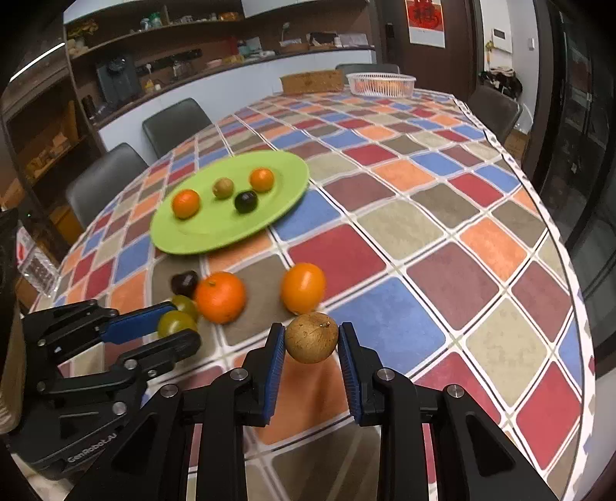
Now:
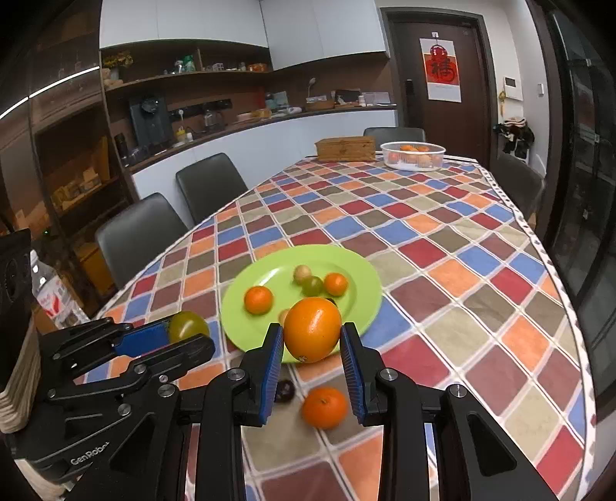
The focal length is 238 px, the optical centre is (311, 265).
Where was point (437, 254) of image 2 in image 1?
[387, 155]
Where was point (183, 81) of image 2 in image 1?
[150, 37]
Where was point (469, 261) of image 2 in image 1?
[424, 162]
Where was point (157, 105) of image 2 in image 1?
[124, 63]
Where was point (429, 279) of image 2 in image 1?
[372, 175]
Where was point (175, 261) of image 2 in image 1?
[131, 194]
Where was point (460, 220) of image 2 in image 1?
[421, 132]
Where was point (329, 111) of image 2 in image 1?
[303, 53]
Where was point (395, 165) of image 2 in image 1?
[361, 93]
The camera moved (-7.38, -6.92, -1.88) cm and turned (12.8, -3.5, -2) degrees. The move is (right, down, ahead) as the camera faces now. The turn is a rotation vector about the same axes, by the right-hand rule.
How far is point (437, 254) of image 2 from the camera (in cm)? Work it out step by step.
In image 1: (387, 155)
Lens distortion: too large to triangulate
Estimated depth ≈ 36.4 cm
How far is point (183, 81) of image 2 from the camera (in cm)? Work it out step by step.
In image 1: (150, 37)
Lens distortion: too large to triangulate
Estimated depth ≈ 112.0 cm
